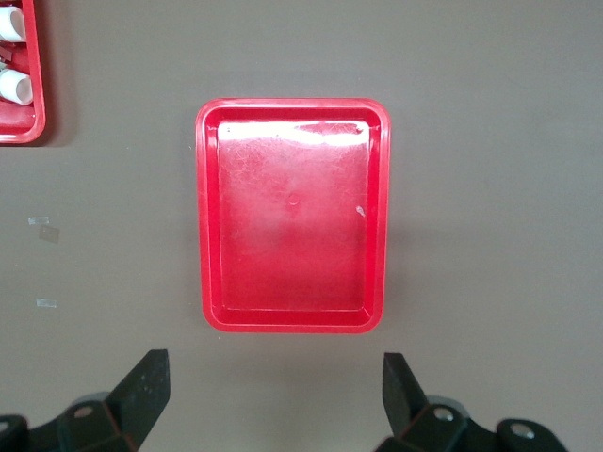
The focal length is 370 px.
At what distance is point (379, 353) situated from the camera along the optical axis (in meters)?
0.571

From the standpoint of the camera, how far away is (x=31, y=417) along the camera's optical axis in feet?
1.978

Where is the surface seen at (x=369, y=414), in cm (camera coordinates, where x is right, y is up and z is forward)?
(10.7, -30.5, 58.8)

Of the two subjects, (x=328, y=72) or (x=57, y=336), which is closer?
(x=328, y=72)

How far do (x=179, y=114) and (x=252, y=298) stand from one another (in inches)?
11.48

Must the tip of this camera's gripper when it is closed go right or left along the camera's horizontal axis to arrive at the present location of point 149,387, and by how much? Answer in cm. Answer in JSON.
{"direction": "left", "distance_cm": 4.5}

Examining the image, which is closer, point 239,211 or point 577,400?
point 239,211

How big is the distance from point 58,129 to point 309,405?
0.571 meters

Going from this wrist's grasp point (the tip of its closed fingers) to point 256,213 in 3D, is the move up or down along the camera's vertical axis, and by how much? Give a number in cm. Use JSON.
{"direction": "up", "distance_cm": 8.1}

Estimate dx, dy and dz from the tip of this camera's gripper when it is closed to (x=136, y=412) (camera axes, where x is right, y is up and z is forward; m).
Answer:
(-0.045, -0.002, -0.043)

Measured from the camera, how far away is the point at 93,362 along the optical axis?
1.921ft

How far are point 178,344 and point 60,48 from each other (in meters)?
0.467

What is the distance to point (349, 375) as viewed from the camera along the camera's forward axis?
22.77 inches

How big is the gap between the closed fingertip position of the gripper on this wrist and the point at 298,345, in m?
0.427

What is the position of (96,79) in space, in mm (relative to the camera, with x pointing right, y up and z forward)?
(-297, 212, 517)

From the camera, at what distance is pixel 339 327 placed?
535mm

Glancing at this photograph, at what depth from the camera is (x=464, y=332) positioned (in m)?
0.563

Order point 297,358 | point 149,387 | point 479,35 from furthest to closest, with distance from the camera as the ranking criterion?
point 297,358
point 479,35
point 149,387

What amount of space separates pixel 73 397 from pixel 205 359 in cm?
23.6

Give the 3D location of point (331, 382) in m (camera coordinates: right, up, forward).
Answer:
(0.044, -0.249, 0.581)

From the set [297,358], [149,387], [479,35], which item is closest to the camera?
[149,387]

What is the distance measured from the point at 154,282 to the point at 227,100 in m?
0.295

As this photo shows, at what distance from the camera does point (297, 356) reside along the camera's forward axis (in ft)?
1.888

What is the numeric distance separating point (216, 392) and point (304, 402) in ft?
0.474

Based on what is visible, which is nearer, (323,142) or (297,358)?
(323,142)

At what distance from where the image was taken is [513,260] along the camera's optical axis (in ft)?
1.784

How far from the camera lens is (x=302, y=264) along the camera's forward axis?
0.549 meters
